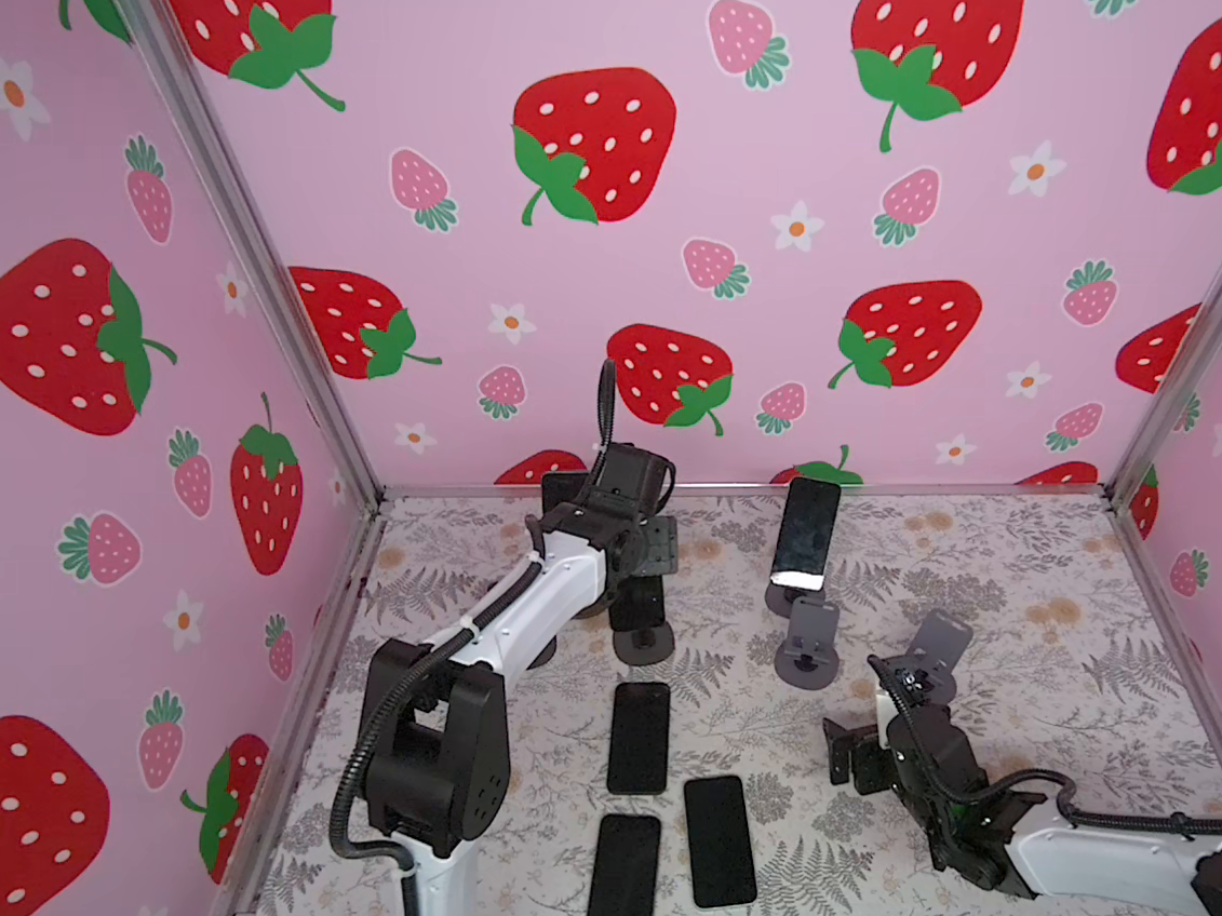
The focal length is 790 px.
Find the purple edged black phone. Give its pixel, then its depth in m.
(626, 880), 0.863 m
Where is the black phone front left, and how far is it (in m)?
(641, 719), 0.982 m
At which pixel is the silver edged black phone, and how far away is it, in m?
(722, 869), 0.875 m
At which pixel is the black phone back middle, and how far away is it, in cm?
(562, 488), 100.6 cm
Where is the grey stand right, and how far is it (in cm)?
(942, 640), 95.1 cm
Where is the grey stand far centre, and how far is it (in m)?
(782, 597), 1.110 m
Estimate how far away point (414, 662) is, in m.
0.53
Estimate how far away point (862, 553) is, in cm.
115.9
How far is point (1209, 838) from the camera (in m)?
0.50
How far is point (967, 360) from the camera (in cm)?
110.0
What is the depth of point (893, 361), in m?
1.10
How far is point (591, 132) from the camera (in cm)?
87.0
